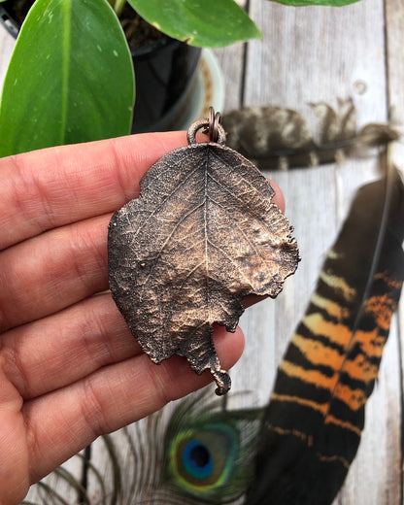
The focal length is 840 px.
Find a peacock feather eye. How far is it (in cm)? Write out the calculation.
Position in the image: (203, 457)
Opposite edges: (178, 483), (234, 428)
Span in the image = √((234 − 178)² + (483 − 428)²) = 78 px
Physical span ≈ 2.5 cm
Depth = focal length × physical span / span in the image = 840 × 2.5 / 78 = 26.9 cm
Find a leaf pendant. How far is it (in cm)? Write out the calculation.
Position in the image: (197, 250)
Opposite edges: (158, 362), (218, 116)
Span in the image = √((218 − 158)² + (362 − 116)²) = 253 px
Physical span ≈ 6.6 cm
Depth = focal length × physical span / span in the image = 840 × 6.6 / 253 = 21.9 cm
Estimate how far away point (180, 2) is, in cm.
23.8
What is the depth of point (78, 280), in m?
0.237
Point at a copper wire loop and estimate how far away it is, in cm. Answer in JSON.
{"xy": [208, 128], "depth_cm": 23.1}
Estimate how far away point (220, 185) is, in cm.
22.4
